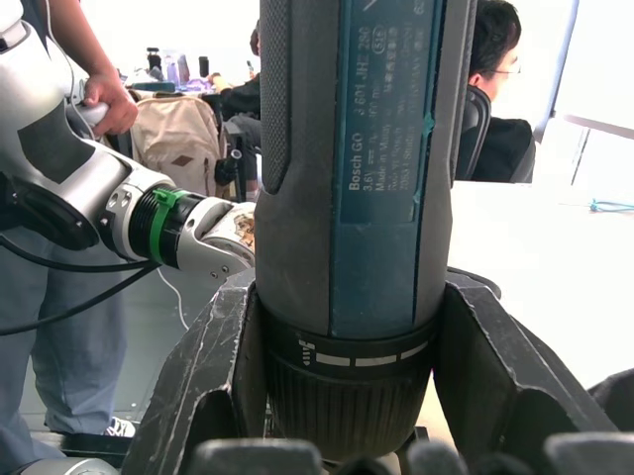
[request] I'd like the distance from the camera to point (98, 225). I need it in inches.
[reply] 10.4
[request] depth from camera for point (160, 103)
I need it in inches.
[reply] 44.2
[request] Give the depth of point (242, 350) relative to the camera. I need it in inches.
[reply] 2.5
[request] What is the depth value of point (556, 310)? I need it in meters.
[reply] 0.323
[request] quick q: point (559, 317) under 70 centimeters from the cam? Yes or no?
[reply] yes
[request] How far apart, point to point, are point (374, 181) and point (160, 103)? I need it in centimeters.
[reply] 121.5
